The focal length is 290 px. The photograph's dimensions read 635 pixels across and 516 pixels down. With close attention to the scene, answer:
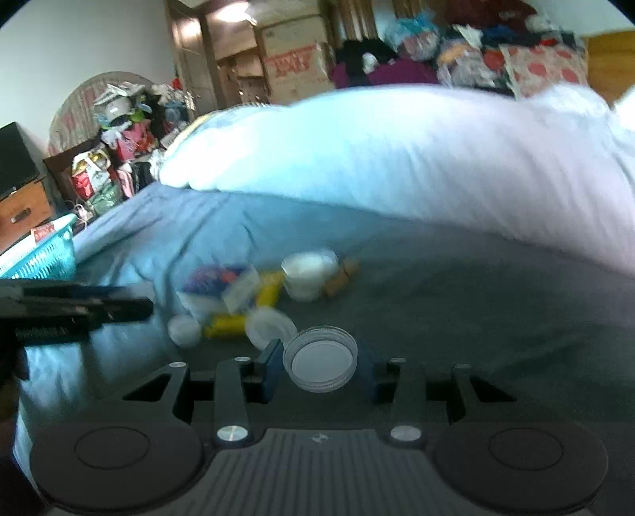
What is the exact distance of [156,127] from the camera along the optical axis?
5.597ft

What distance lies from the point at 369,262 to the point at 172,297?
231mm

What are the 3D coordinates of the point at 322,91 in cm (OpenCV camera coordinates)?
(2.1, -100.8, 140.6)

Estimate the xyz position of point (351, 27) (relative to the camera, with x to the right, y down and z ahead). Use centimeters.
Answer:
(20.5, -152.4, 134.7)

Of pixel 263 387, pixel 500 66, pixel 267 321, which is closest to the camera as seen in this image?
pixel 263 387

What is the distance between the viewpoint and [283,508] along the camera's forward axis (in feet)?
0.119

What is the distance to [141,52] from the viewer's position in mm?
1558

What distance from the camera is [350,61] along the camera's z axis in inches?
50.47

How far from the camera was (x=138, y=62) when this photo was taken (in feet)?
5.148

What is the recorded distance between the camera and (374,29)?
1.338 metres

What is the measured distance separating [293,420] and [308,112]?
501 mm

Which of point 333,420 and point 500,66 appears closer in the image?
point 333,420

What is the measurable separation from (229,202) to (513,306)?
0.543 m

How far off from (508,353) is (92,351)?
40.4cm

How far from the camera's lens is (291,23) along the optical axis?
1.247 m

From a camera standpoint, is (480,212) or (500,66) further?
(500,66)

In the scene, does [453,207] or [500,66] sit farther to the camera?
[500,66]

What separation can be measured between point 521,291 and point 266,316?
0.228 meters

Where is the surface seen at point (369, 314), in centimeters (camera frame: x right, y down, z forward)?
(4.3, 3.4, 25.0)

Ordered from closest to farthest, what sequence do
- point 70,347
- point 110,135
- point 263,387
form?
point 263,387 → point 70,347 → point 110,135

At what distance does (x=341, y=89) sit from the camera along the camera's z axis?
1.349 m

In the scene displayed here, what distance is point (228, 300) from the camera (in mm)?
249

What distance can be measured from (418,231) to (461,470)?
34.2 centimetres
